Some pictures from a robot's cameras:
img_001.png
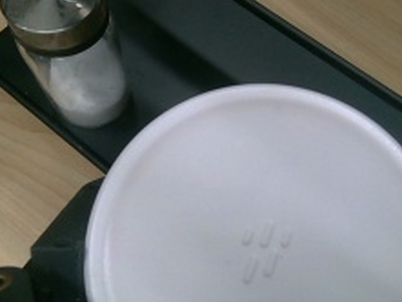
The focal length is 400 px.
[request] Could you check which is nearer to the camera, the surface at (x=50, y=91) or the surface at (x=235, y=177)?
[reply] The surface at (x=235, y=177).
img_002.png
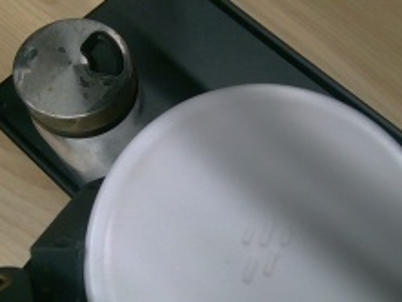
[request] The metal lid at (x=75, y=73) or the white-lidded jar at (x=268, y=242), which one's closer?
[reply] The white-lidded jar.
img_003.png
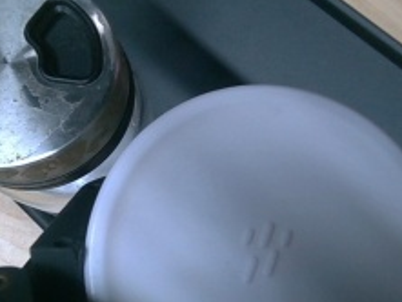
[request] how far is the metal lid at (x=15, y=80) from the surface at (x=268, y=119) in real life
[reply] 6.6cm.
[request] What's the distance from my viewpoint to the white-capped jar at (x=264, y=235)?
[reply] 5.9cm.
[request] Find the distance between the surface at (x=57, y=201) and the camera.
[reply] 11.3cm.
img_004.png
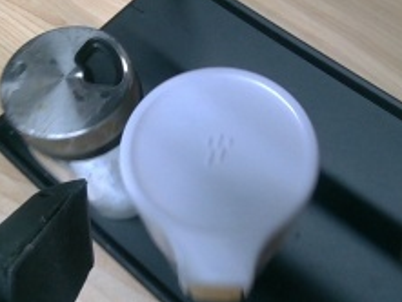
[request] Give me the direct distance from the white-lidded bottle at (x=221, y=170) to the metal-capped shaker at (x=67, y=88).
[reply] 7.7cm.
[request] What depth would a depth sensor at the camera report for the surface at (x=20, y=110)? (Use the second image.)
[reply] 29.1cm.
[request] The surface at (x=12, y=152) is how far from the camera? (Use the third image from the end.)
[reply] 29.4cm.
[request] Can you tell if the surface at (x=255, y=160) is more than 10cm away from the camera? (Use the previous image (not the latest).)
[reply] No.
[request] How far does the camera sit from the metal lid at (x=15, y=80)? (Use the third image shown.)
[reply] 9.8cm.
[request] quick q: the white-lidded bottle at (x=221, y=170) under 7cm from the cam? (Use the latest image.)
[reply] No.
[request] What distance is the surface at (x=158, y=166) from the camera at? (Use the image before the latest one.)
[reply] 6.3cm.
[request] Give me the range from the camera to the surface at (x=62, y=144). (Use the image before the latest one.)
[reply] 9.4cm.
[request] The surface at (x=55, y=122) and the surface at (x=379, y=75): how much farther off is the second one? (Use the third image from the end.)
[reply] 15.4cm.
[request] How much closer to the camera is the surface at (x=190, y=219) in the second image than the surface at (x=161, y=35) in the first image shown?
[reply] 27.8cm.
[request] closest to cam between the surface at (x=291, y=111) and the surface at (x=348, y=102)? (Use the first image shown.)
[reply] The surface at (x=291, y=111).
